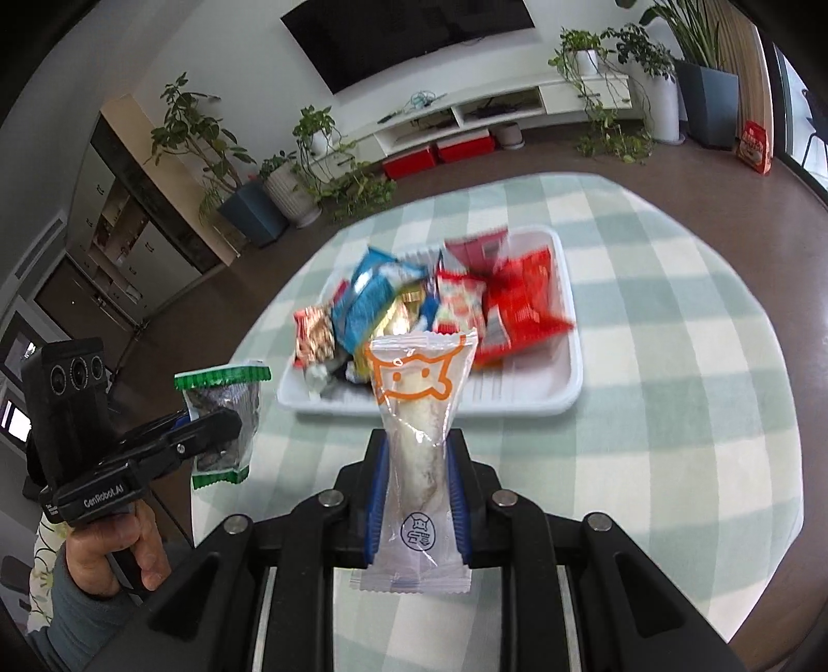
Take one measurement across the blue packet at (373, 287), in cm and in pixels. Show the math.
True size ≈ 8.8 cm
Opposite edges: (334, 329), (399, 260)
Size in pixels = √((399 - 334)² + (329 - 260)²) = 95 px
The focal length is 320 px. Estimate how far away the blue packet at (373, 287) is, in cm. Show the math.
Distance from the camera = focal length × true size / size in pixels = 320 × 8.8 / 95 = 29.6 cm
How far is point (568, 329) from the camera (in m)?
0.202
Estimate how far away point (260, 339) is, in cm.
43.6
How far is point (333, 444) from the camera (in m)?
0.270
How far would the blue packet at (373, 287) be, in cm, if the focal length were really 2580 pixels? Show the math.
Distance from the camera = focal length × true size / size in pixels = 2580 × 8.8 / 95 = 239.0 cm
